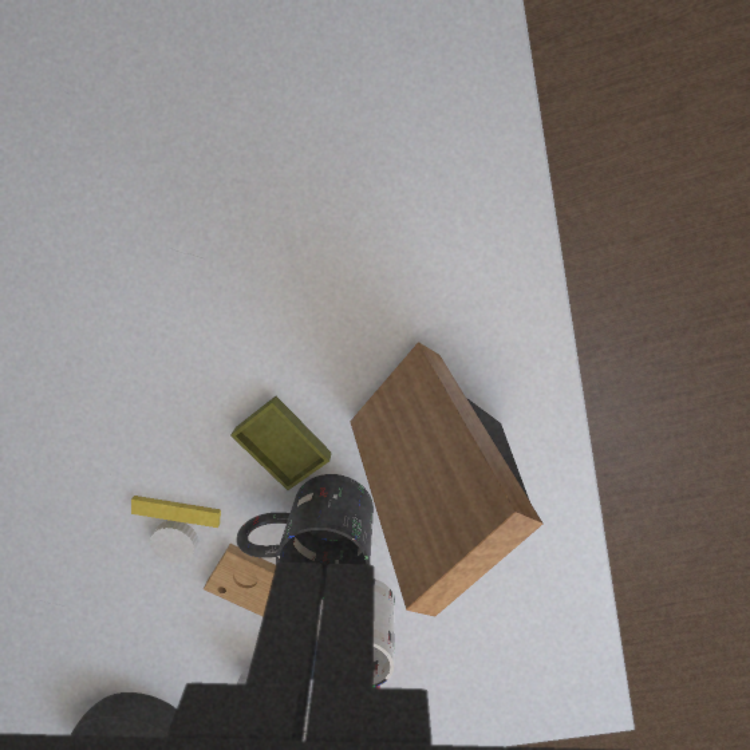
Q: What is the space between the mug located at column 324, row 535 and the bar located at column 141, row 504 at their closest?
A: 4.0 cm
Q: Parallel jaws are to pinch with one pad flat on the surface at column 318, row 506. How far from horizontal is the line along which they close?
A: 1 deg
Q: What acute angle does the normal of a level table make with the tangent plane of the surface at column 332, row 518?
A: 0 deg
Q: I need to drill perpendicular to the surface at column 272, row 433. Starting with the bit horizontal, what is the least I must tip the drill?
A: 90 deg
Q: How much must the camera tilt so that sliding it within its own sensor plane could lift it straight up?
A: 67 deg
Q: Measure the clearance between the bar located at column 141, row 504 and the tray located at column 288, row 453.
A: 7.6 cm
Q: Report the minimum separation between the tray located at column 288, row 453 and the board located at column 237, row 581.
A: 9.8 cm
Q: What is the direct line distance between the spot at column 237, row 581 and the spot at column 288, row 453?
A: 16.1 cm
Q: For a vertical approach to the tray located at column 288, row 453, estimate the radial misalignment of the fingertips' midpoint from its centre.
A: 14.8 cm
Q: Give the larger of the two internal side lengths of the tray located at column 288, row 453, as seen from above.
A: 6.6 cm
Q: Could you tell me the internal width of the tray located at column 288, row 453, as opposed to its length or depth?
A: 4.4 cm
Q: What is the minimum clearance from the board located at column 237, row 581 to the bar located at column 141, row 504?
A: 2.4 cm
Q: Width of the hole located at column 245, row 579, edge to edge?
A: 2.5 cm
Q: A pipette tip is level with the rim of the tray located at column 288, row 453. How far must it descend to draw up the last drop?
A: 1.1 cm
